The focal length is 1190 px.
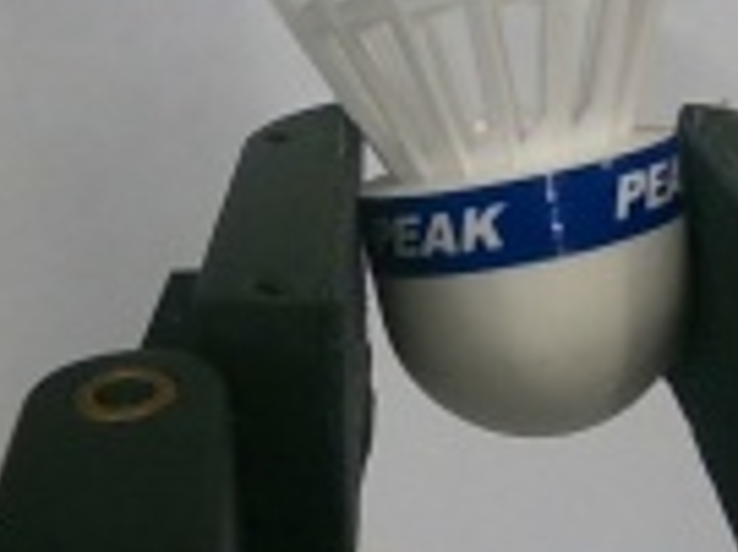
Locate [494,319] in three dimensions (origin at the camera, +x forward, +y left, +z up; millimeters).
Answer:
(93, -10, -3)

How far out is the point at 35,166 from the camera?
0.287 m

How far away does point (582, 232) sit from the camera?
3.60 inches

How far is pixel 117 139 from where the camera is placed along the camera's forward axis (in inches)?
11.35

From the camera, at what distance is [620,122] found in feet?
0.302

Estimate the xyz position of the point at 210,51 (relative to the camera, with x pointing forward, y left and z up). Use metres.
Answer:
(0.293, 0.039, 0.055)

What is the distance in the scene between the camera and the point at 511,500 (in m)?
0.271

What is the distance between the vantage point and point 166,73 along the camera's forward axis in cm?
29.2

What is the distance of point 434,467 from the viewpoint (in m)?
0.273

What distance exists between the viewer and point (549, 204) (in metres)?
0.090

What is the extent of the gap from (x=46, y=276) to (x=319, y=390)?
8.47 inches

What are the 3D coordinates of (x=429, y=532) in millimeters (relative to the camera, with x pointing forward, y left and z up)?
(270, -14, -58)

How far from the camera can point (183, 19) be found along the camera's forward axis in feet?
0.968
